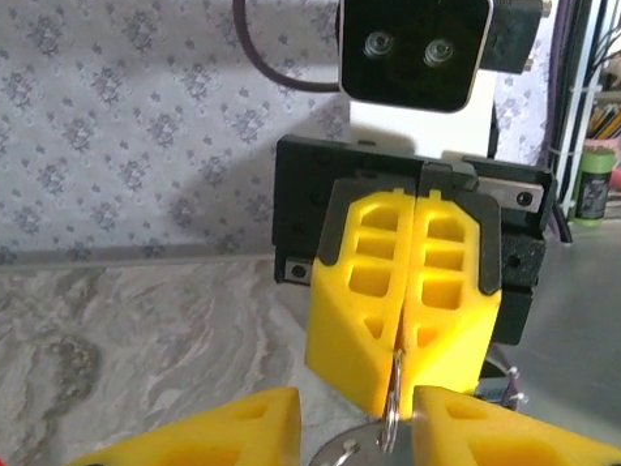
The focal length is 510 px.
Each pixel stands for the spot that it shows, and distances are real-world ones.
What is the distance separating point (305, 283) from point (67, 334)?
507 mm

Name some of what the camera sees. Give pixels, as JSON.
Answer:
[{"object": "keyring", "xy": [393, 409]}]

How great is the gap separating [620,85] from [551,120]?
1.654 ft

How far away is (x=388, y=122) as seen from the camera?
18.6cm

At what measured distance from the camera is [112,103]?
68.6cm

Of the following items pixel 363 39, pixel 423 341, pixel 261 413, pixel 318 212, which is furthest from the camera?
pixel 318 212

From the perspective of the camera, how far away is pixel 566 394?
48.9cm

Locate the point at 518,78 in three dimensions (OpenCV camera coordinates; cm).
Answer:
(27.3, -20.2, 64.8)

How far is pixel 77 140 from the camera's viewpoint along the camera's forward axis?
717 millimetres

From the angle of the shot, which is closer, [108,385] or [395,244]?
[395,244]

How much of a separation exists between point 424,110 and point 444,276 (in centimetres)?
5.9

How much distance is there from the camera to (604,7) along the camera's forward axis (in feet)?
1.872

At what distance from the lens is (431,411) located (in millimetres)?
78

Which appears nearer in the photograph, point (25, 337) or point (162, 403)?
point (162, 403)

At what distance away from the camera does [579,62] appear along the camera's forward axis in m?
0.600

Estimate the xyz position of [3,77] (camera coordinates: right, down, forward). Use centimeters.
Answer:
(-39.1, -19.8, 67.2)

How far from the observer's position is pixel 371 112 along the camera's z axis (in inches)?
7.26

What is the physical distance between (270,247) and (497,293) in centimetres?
68.3
